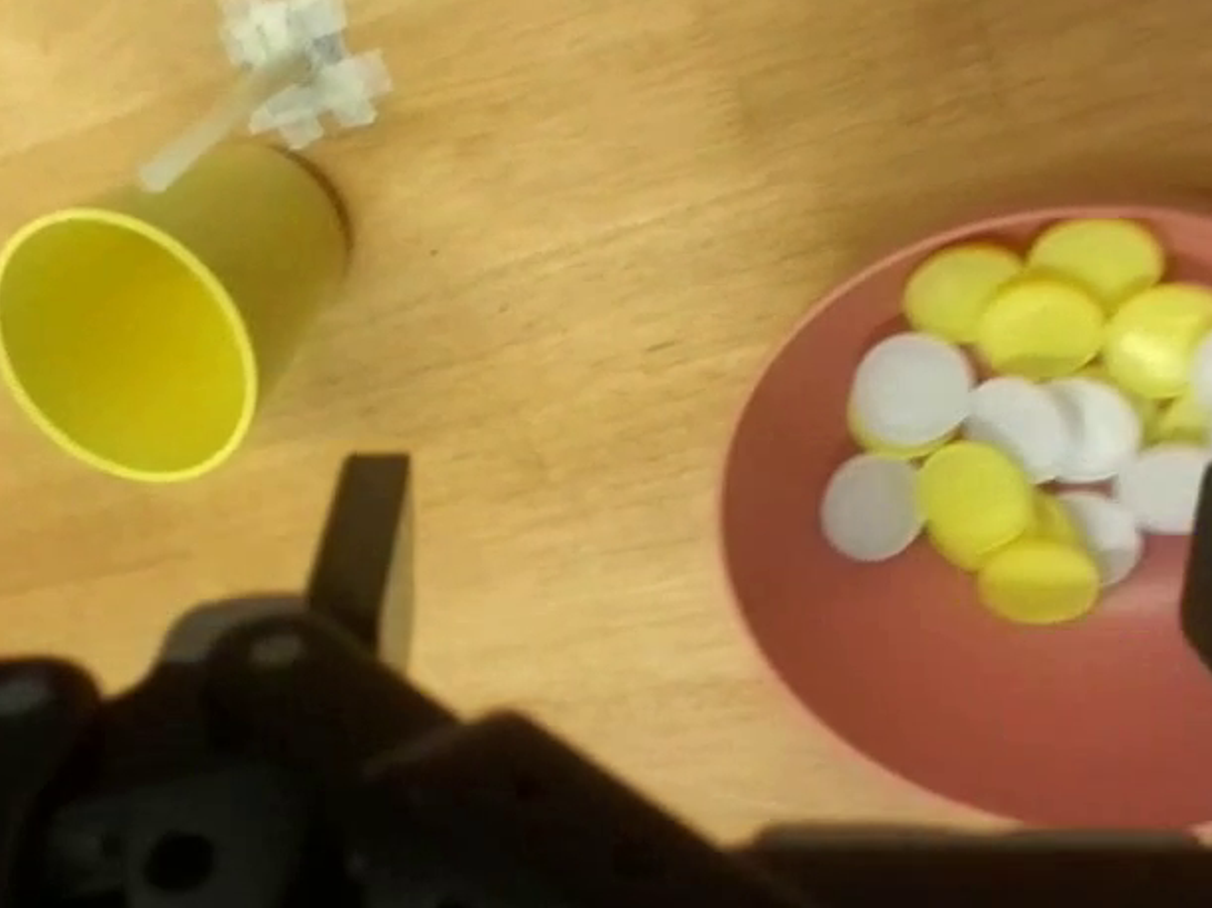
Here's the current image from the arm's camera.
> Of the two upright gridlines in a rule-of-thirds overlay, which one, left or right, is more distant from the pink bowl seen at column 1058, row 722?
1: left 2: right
1: left
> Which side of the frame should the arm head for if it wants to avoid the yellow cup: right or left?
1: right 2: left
1: right
